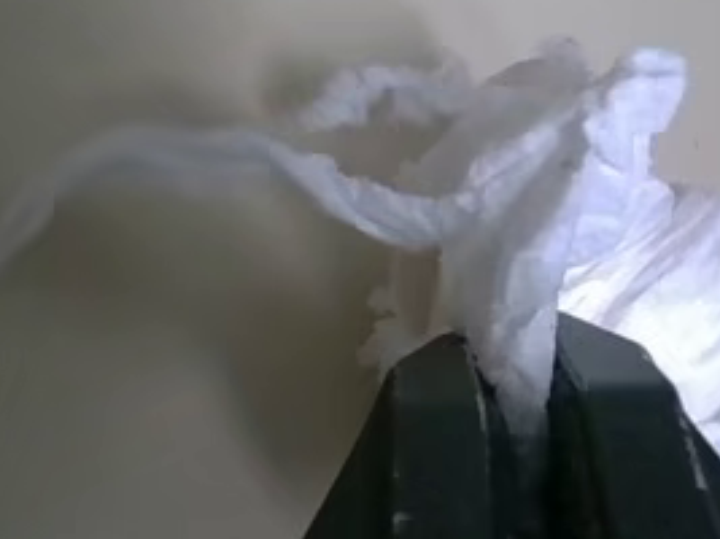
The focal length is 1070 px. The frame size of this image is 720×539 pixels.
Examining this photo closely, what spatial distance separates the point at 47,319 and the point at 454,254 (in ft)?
0.117

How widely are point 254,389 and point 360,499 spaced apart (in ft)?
0.127

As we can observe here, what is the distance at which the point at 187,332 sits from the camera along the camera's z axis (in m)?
0.102

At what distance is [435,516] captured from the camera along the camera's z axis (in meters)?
0.065

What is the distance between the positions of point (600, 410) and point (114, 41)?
61mm

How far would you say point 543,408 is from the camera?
0.075m

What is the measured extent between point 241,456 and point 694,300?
49 millimetres

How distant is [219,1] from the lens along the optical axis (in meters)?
0.117

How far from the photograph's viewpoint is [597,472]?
0.067 metres

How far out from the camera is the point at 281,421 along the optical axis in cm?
10.7

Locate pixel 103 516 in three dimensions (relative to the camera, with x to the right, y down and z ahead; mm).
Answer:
(-22, 21, 92)

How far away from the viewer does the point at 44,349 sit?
92 millimetres

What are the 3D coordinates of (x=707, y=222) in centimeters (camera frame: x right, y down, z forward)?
(3.8, -0.5, 11.5)

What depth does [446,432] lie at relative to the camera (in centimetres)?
7.0

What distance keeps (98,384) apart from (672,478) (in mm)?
51

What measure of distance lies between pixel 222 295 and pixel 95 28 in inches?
1.12

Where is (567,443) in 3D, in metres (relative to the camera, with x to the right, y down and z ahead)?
(0.014, 0.012, 0.071)

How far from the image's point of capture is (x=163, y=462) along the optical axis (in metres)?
0.097
